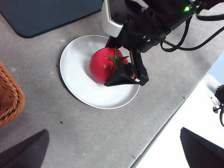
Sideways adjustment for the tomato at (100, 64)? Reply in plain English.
The lateral shift required before the jaws line up with the tomato at (100, 64) is 0.030 m to the left.
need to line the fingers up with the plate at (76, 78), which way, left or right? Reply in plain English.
Aligning the TCP with the plate at (76, 78) requires a shift to the left.
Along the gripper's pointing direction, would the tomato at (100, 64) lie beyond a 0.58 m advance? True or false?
False
